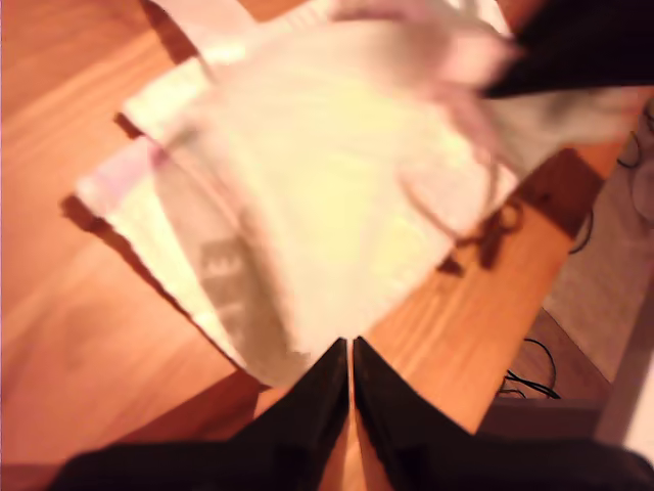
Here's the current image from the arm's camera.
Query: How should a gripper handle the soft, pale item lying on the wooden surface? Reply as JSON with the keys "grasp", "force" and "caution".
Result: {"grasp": "pinch an edge or corner of the fabric", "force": "light but firm enough that it doesn't slip", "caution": "lift slowly so straps or loose parts don't snag"}
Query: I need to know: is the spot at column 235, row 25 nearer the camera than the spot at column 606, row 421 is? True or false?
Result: true
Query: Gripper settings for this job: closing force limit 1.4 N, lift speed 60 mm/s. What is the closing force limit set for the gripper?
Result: The closing force limit is 1.4 N.
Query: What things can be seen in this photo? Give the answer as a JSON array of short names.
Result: ["pale fabric item", "wooden table", "black gripper fingers", "dark cables"]
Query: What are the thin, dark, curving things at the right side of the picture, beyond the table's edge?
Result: Black cables
